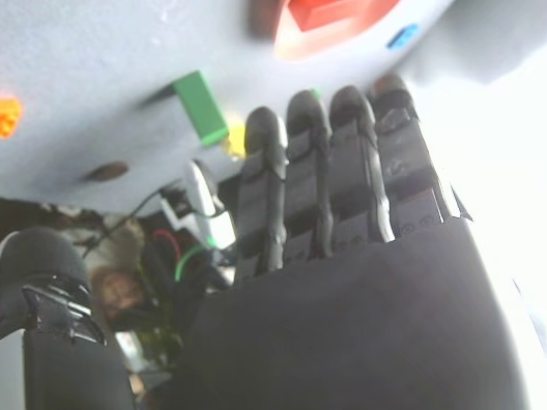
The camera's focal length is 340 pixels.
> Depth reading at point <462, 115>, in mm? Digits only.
549
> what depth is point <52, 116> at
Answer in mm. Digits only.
277
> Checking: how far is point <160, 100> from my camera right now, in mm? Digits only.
331
